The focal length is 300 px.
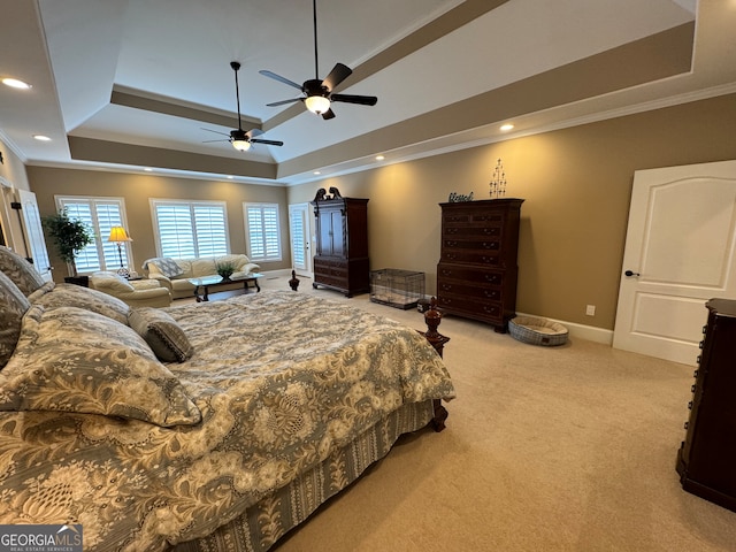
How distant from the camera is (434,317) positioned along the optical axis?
7.02 feet

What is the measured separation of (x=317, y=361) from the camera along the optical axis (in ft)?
5.15

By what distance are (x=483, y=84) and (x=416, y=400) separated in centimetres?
371

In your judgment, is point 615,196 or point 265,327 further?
point 615,196

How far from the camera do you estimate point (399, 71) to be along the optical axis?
3896mm

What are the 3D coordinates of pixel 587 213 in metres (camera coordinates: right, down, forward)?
(2.68, -0.77, 3.62)

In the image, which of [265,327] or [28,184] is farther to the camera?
[28,184]

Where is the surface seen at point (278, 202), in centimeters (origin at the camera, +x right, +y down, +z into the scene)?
(-262, -215, 871)

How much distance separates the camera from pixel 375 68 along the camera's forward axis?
13.1 feet

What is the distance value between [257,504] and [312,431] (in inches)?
14.1

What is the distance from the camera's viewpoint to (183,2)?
2893 mm

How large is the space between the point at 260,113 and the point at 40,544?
658 cm

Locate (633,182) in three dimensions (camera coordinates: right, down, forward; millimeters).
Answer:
(2894, -1023, 3234)

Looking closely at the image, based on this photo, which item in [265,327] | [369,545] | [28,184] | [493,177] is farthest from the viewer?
[28,184]

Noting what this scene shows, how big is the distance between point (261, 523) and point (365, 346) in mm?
936

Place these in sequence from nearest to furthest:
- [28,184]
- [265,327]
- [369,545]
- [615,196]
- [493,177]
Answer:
1. [369,545]
2. [265,327]
3. [615,196]
4. [493,177]
5. [28,184]

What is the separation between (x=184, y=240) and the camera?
23.4 feet

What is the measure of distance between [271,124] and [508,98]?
468 cm

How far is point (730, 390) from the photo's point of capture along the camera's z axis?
150 centimetres

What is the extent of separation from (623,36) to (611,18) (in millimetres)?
206

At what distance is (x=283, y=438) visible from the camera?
1350 millimetres

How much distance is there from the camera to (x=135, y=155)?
5922mm

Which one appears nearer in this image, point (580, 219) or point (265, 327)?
point (265, 327)
